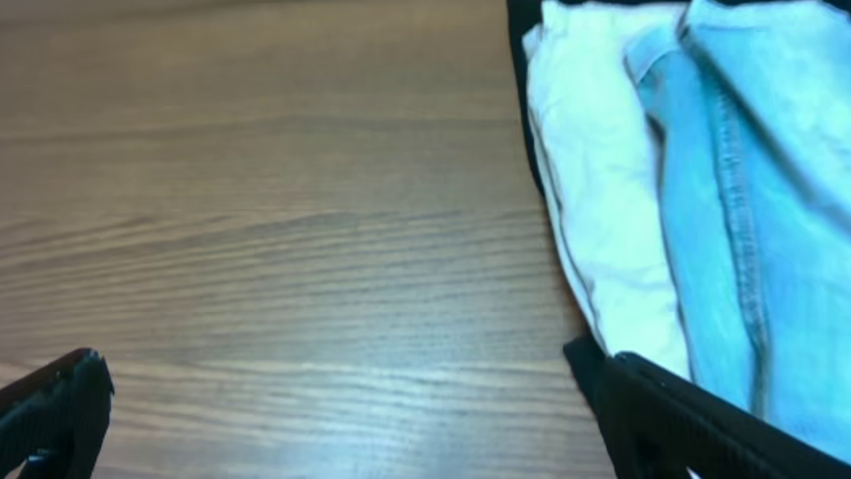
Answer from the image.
### Does the white garment seen at (599, 156) appear on the left or right relative to the tool tip?
right

### How far forward must the end effector still travel before its fingertips draw level with the white garment seen at (599, 156)?
~28.5 centimetres

